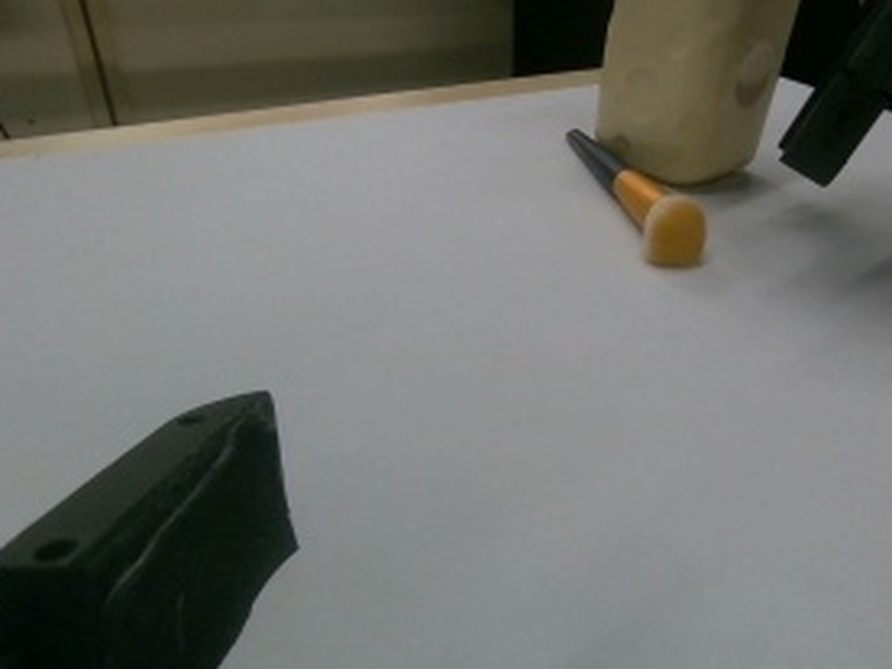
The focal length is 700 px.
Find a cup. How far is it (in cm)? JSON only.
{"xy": [696, 63], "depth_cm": 36.0}
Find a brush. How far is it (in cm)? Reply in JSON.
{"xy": [647, 211], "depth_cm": 34.0}
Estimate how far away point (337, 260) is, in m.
0.300
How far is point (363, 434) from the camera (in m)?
0.215
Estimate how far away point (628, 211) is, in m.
0.363
